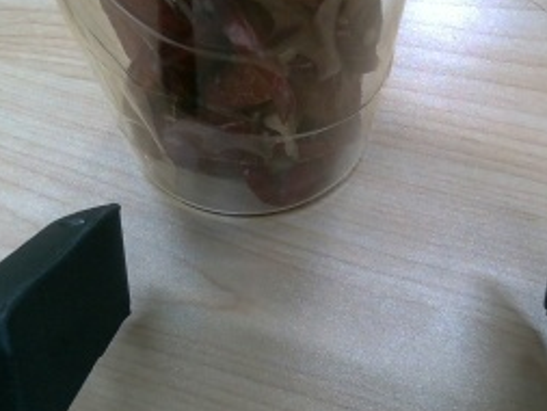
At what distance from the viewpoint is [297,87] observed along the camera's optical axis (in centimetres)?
7.8

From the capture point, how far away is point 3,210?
0.116m

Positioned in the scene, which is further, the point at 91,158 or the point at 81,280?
the point at 91,158

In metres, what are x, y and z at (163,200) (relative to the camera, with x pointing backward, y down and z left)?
(-0.117, -0.001, 0.027)

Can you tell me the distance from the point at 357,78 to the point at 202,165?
1.39 inches

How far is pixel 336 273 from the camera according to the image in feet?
0.350

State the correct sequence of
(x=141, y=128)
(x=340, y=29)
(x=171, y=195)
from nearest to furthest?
(x=340, y=29), (x=141, y=128), (x=171, y=195)

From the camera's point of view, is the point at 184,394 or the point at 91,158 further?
the point at 91,158

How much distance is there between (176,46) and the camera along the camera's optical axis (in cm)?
6.8

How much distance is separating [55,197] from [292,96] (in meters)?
0.071

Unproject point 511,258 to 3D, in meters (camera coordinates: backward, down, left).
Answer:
(-0.107, 0.012, -0.056)

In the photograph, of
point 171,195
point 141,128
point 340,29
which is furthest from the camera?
point 171,195

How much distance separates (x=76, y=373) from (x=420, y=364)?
0.065 metres

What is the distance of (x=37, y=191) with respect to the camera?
119 millimetres

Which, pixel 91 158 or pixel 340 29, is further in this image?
pixel 91 158

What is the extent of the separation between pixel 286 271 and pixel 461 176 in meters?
0.052

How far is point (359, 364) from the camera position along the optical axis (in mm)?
97

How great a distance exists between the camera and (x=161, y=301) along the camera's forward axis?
105 millimetres

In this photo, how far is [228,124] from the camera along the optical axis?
0.083m

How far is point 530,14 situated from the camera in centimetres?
14.8

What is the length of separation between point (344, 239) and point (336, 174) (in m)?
0.016

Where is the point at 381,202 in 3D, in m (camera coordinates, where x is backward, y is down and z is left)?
(-0.115, -0.001, -0.027)
